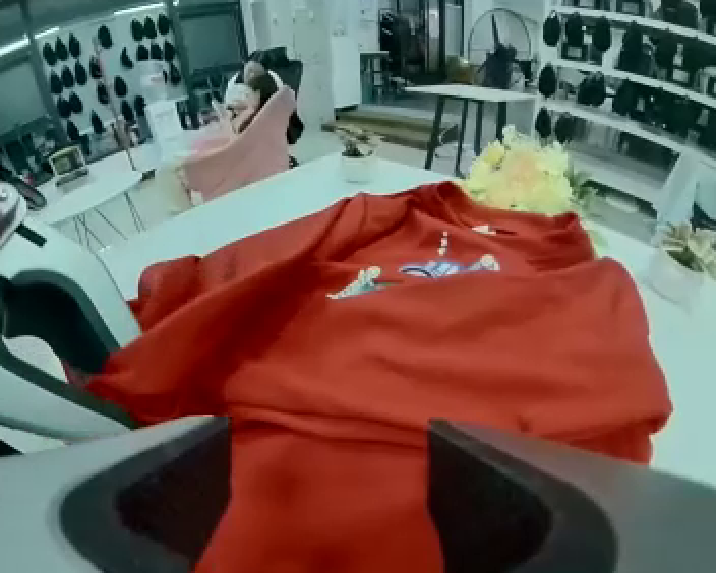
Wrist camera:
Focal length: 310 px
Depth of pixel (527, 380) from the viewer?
17.1 centimeters

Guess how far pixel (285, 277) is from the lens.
24.3 centimeters

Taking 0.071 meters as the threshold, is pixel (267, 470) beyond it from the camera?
Yes

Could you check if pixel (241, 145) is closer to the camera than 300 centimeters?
Yes

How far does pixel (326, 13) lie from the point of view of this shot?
319.7 centimeters

